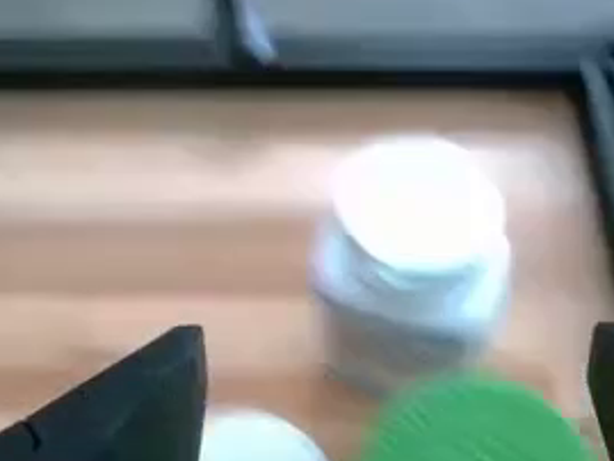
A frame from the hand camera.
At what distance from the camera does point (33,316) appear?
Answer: 10.2 inches.
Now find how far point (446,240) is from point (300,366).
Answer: 3.5 inches.
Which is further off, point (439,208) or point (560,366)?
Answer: Point (560,366).
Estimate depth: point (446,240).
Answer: 6.7 inches.
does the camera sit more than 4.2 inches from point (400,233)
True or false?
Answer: True.
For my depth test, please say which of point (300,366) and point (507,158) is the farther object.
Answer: Point (507,158).
